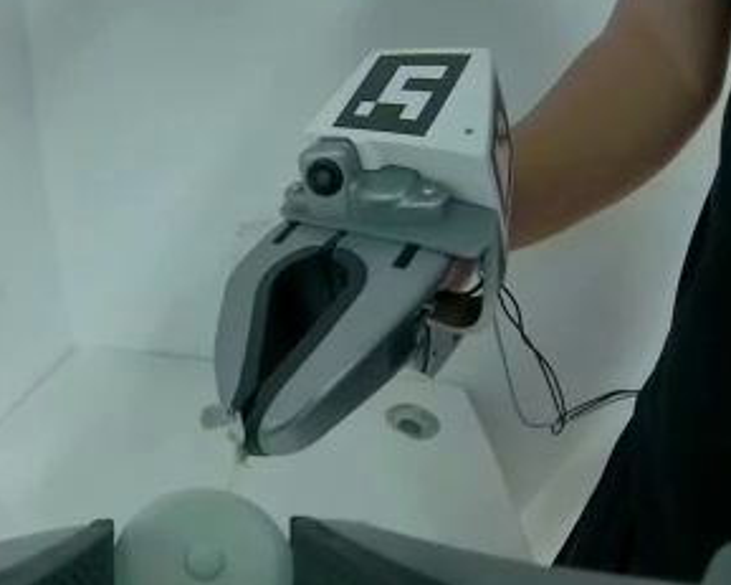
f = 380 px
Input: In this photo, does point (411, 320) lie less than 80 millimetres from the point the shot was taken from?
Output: no
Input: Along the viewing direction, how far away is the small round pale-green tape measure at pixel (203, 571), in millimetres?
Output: The small round pale-green tape measure at pixel (203, 571) sits about 79 millimetres away.
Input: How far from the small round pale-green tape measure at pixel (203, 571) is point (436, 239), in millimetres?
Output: Looks like 147 millimetres.
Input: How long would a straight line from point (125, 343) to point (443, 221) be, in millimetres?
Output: Estimated: 518 millimetres.
